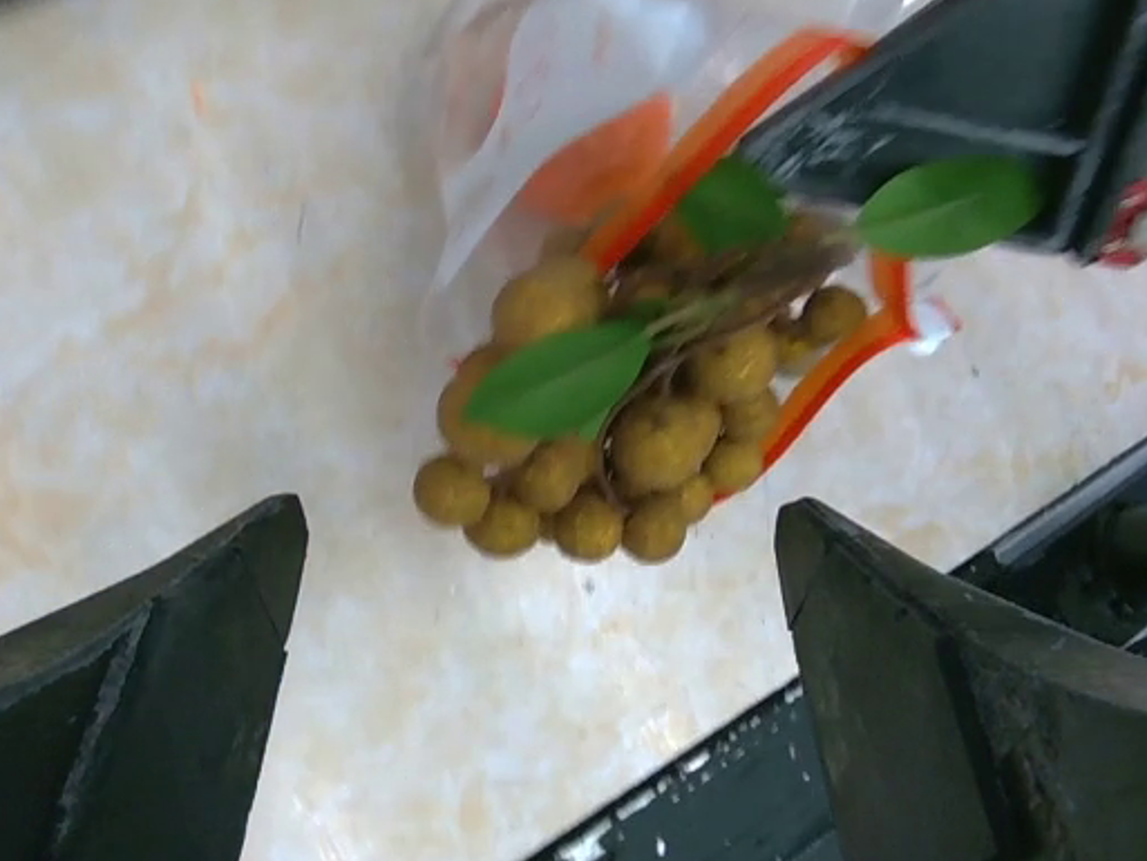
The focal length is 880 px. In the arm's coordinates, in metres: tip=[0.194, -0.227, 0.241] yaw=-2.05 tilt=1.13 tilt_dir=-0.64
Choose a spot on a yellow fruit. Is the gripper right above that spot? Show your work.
Yellow fruit: at (452, 493)
Where the gripper would land: (366, 573)
Gap right in the image ~ 0.004 m
Gap up in the image ~ 0.016 m
Image right, in the arm's axes = (cos(yaw), sin(yaw)) = (cos(-2.05), sin(-2.05)) = (-0.461, -0.887)
Image up, in the arm's axes = (-sin(yaw), cos(yaw)) = (0.887, -0.461)
Move = gap right * image right + gap up * image up = 0.004 * (-0.461, -0.887) + 0.016 * (0.887, -0.461) = (0.012, -0.011) m
Target = tip + move = (0.194, -0.227) + (0.012, -0.011) = (0.206, -0.238) m
Length of the move = sqrt(0.012**2 + (-0.011)**2) = 0.016 m
Lined up (within 0.02 m)? 0.016 < 0.02, so yes
